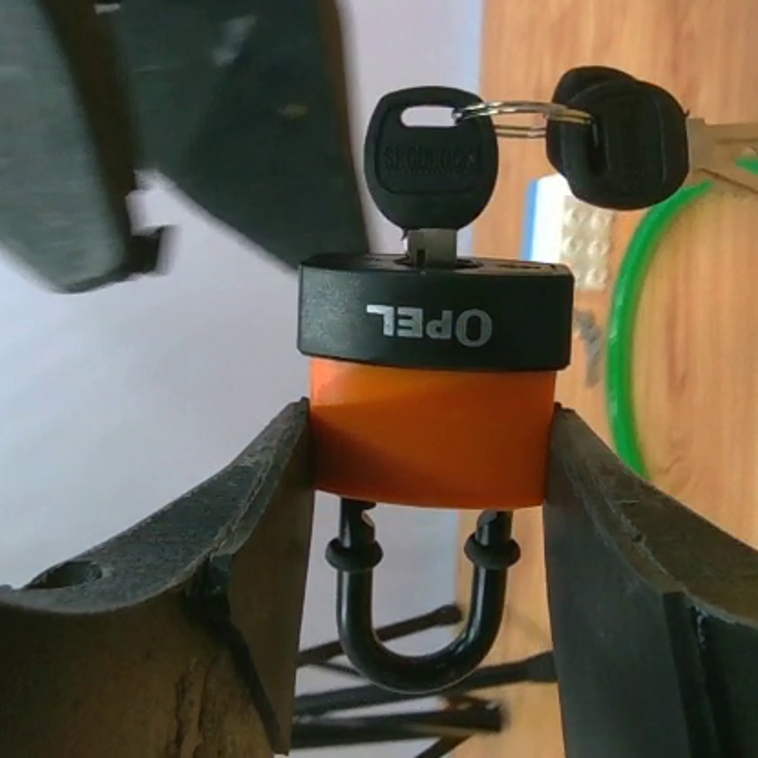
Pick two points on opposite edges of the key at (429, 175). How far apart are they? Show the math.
Actual size ≈ 2.1 cm
Opposite edges: (366, 175), (495, 175)
Apparent size = 495 − 366 = 129 px
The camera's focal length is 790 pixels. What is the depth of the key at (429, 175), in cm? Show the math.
Distance = focal length × actual size ÷ apparent size = 790 × 2.1 ÷ 129 = 12.9 cm
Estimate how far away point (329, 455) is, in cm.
13.5
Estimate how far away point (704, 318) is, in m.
0.359
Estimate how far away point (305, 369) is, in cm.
69.9
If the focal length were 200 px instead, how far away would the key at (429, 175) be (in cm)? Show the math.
Distance = focal length × actual size ÷ apparent size = 200 × 2.1 ÷ 129 = 3.3 cm
